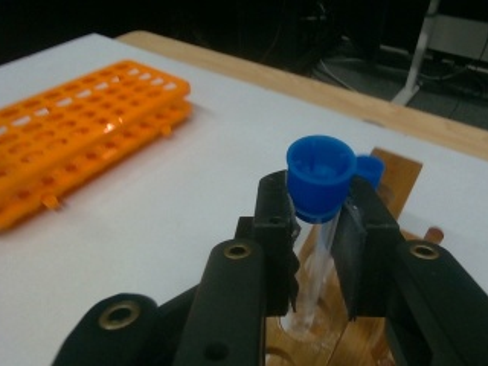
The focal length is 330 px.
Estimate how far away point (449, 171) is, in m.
0.343
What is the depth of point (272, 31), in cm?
153.5
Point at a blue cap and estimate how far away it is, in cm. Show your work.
Position in the image: (321, 157)
Endpoints: (321, 136), (321, 221)
Apparent span = 221 - 136 = 85 px
Real span: about 2.1 cm
Depth = focal length * real span / apparent span = 330 * 2.1 / 85 = 8.2 cm
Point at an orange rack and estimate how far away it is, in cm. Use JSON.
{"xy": [32, 148], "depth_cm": 29.5}
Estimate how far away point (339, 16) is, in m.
1.961
